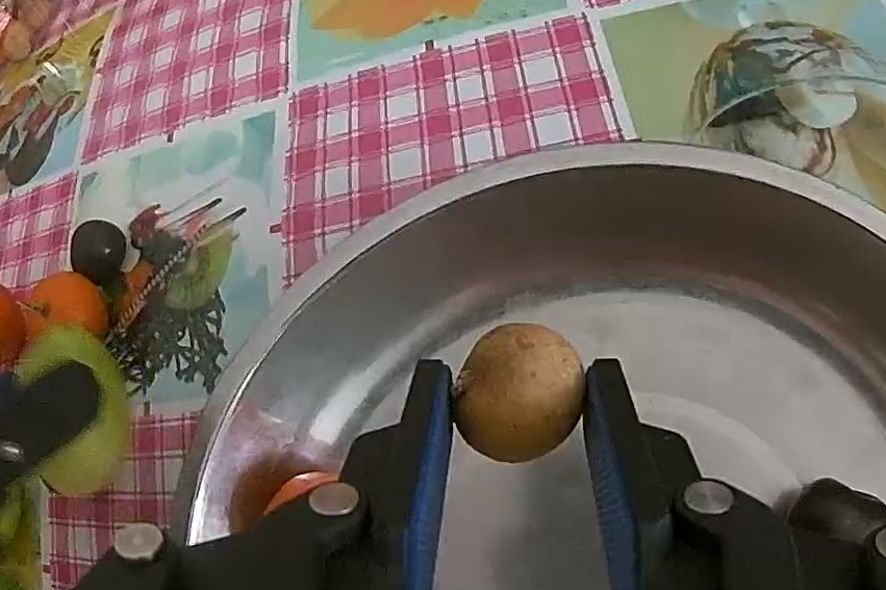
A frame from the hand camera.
<question>Relative to the green fruit near (87, 461), tell me if the small brown round fruit near (515, 404) is right or left in the image.</question>
<answer>Right</answer>
<question>Quick check: is the small brown round fruit near (515, 404) more than 1 centimeter wide? Yes or no?</question>
<answer>Yes</answer>
